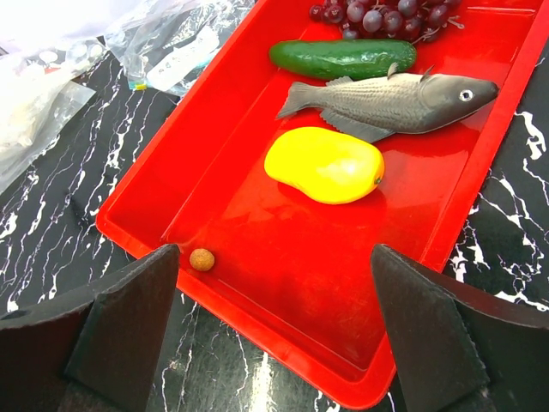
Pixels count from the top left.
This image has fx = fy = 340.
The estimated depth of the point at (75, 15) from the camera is 63.8 cm.
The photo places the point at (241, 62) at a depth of 38.7 cm.
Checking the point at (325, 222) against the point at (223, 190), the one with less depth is the point at (325, 222).
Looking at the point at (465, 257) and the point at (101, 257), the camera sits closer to the point at (465, 257).
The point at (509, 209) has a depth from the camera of 27.6 cm.
